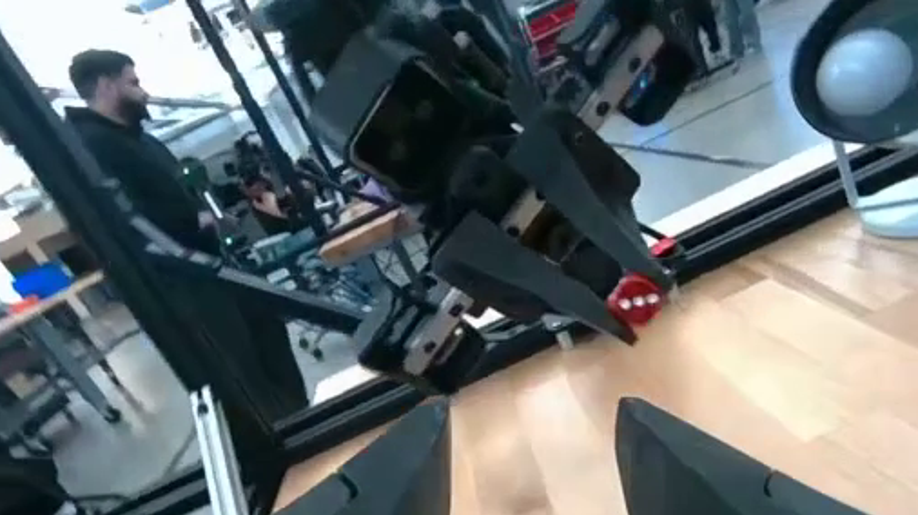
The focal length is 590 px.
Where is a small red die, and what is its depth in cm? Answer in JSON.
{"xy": [637, 301], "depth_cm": 18.0}
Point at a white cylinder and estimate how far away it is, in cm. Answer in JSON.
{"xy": [897, 73], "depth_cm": 39.1}
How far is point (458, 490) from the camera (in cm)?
41.8
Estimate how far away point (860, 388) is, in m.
0.33
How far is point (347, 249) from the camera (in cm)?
176.0
